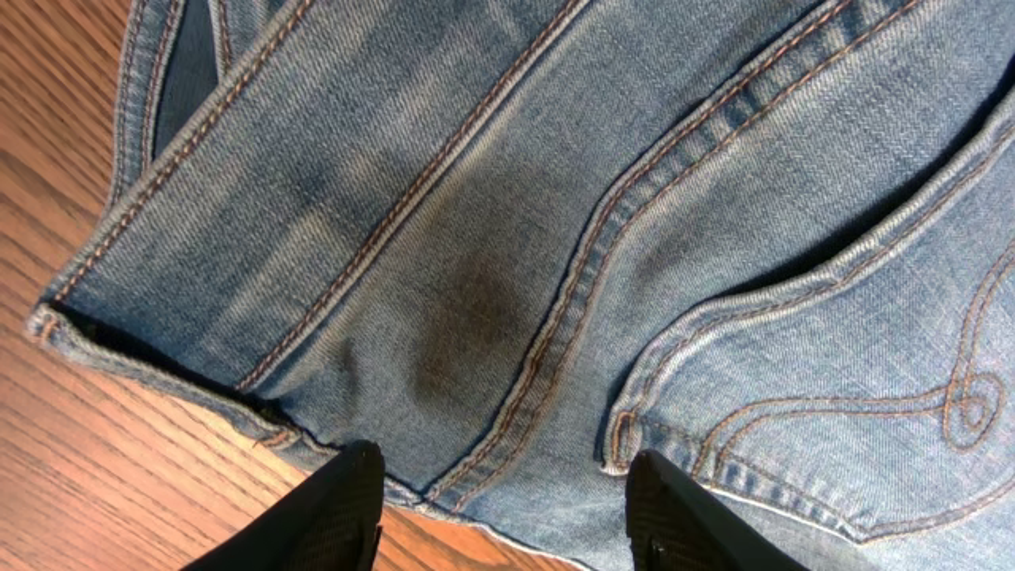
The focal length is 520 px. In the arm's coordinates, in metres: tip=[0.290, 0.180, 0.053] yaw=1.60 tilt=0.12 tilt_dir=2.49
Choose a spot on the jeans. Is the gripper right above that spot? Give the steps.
Jeans: at (527, 238)
Going straight down, the gripper lands at: (491, 341)
Offset right in the picture ≈ 0.009 m
Offset up in the picture ≈ 0.029 m
Picture right, in the arm's axes = (cos(yaw), sin(yaw)) = (cos(1.60), sin(1.60)) = (-0.029, 1.000)
Picture up, in the arm's axes = (-sin(yaw), cos(yaw)) = (-1.000, -0.029)
Move = offset right × picture right + offset up × picture up = 0.009 × (-0.029, 1.000) + 0.029 × (-1.000, -0.029) = (-0.029, 0.008) m
Target = tip + move = (0.290, 0.180) + (-0.029, 0.008) = (0.261, 0.188) m
Length of the move = √((-0.029)² + 0.008²) = 0.030 m
Lined up (within 0.02 m)? 0.030 ≥ 0.02, so no
